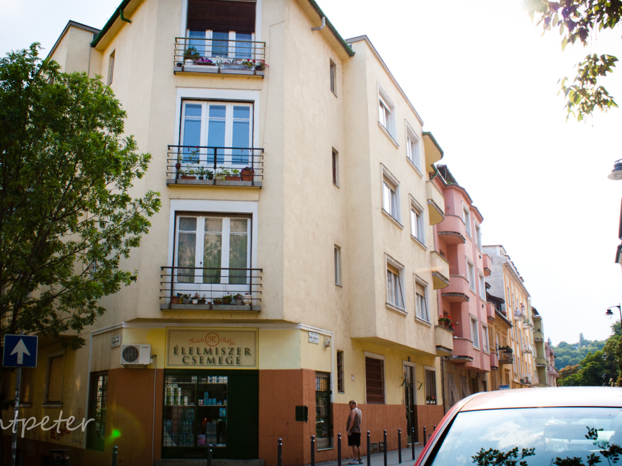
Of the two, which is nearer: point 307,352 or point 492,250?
point 307,352

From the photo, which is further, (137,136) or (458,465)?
(137,136)

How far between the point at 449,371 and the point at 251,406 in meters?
18.4

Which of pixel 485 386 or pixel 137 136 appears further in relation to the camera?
pixel 485 386

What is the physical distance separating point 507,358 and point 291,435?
34.3 metres

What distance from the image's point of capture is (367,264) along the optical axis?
775 inches

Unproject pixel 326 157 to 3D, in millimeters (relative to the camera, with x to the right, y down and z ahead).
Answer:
(516, -2481, 19396)

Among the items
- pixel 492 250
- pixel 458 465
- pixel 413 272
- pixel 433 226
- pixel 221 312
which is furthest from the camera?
pixel 492 250

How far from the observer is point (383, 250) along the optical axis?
68.0ft

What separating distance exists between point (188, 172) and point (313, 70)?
5875 mm

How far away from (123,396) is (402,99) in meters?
17.1

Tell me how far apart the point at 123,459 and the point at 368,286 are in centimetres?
904

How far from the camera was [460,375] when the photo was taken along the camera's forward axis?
110 ft

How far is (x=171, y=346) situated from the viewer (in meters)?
15.1

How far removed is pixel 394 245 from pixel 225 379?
9.28 m

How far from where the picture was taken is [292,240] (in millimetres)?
16289

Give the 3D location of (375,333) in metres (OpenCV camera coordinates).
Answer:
(2.06, 3.21, 18.94)

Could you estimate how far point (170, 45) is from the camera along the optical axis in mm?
16812

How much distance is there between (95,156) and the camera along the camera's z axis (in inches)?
514

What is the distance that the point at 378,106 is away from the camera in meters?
22.5

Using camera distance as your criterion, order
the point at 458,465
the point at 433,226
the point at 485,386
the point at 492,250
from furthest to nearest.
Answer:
the point at 492,250 > the point at 485,386 > the point at 433,226 > the point at 458,465

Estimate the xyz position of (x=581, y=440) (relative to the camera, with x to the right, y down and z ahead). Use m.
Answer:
(1.44, 1.10, 3.18)

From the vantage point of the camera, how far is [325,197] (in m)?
18.9
